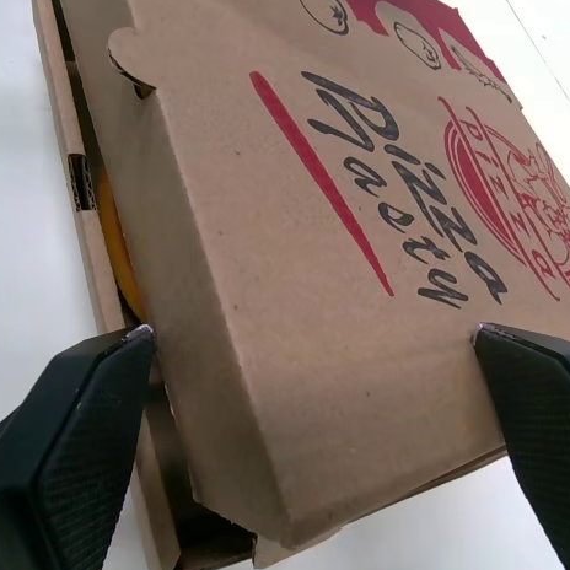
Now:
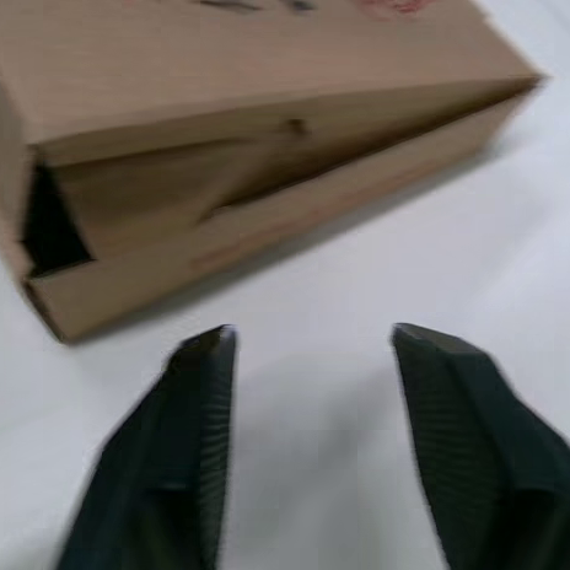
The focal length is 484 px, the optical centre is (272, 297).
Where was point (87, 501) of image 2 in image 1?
on the gripper
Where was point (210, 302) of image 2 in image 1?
hidden
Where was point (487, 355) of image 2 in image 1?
on the gripper
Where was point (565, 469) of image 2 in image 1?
on the gripper
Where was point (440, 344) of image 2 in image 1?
on the gripper
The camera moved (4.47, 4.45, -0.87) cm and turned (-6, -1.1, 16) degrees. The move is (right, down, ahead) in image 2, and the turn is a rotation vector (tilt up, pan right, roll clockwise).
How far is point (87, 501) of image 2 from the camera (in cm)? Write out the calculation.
Same point in image 1: it moves with the camera, so can't triangulate
Estimated depth: about 6.5 cm
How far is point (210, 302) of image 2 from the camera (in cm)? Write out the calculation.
Same point in image 1: hidden, so can't triangulate
Estimated depth: about 15.5 cm
